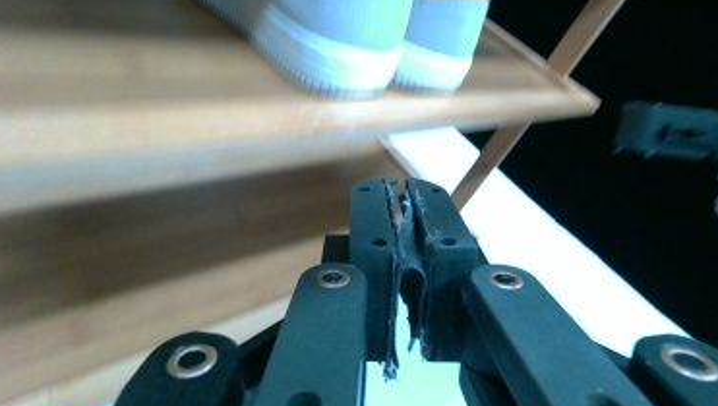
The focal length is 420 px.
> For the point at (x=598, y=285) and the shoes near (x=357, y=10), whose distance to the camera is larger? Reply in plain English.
Farther: the point at (x=598, y=285)
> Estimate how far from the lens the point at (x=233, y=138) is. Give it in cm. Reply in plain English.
That's 14.6cm.
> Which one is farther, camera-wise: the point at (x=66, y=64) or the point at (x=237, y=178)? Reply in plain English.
The point at (x=237, y=178) is the more distant one.
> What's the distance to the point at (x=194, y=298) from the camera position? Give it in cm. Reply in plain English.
Roughly 29.7cm.
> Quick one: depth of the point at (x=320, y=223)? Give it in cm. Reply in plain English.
39.2cm, roughly.
